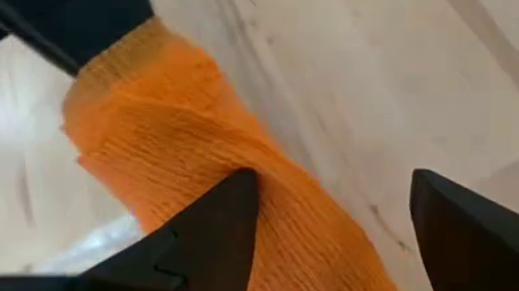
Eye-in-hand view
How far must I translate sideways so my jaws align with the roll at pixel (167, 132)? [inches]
left: 1.7 inches
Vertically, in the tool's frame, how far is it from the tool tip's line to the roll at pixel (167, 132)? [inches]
up: 0.6 inches
